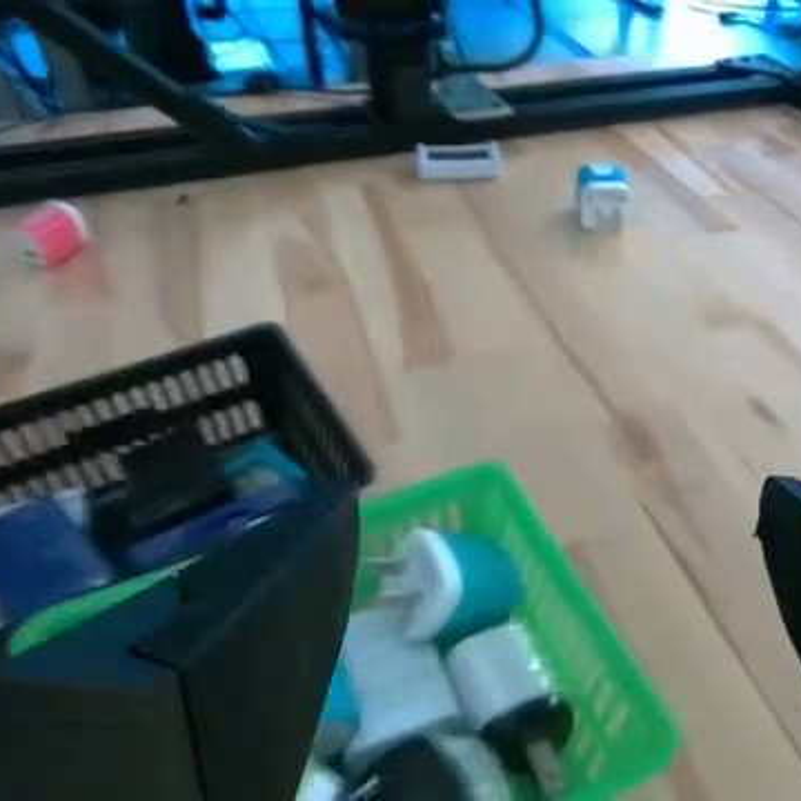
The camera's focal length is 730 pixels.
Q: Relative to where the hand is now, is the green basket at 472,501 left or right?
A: Left.
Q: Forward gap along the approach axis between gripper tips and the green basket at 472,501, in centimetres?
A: 12.6 cm.
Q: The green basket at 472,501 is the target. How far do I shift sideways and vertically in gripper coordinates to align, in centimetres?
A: Left: 2.2 cm, then down: 6.7 cm.
